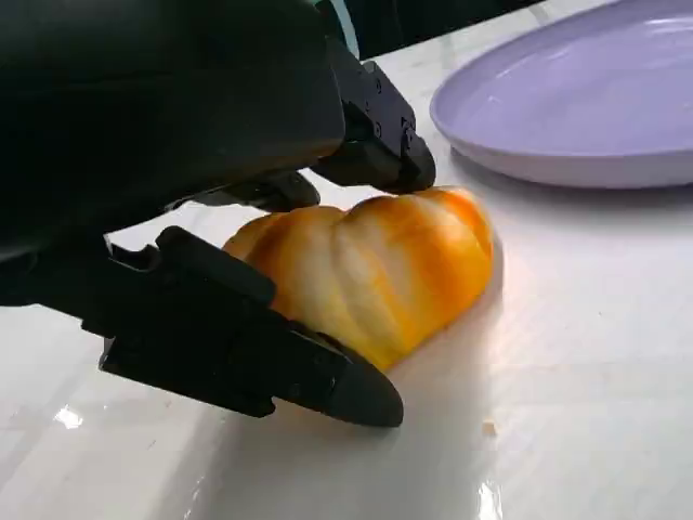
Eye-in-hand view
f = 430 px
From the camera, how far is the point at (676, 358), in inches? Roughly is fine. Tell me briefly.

Roughly 4 inches from the viewpoint.

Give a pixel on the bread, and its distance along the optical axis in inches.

(380, 272), 5 inches

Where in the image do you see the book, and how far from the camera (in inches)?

I don't see the book anywhere in the frame.

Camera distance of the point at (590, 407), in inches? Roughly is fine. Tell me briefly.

Somewhere near 4 inches.

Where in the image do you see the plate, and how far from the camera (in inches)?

(585, 107), 9 inches

